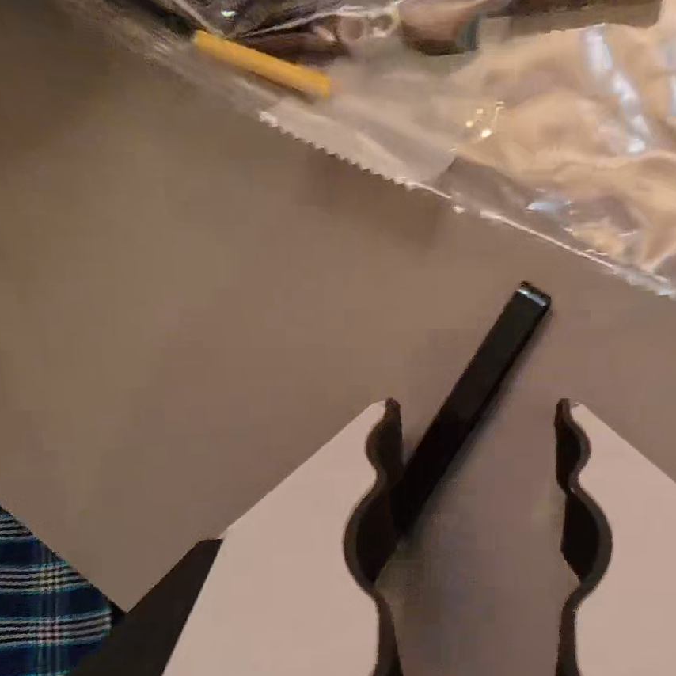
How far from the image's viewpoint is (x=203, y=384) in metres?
0.189

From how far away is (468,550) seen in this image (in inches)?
5.93

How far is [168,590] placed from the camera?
8.5 centimetres

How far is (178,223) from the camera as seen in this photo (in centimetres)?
19.9

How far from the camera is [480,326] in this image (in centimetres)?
15.9

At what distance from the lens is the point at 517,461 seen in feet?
0.490

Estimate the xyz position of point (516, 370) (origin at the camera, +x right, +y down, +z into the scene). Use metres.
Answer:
(0.045, 0.009, 0.153)

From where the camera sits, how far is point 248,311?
0.612ft

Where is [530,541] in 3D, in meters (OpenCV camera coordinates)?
(0.047, 0.051, 0.144)

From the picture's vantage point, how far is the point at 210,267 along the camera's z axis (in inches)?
7.61

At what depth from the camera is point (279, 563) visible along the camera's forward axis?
87mm

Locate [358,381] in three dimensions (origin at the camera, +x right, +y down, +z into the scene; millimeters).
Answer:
(7, 14, 170)
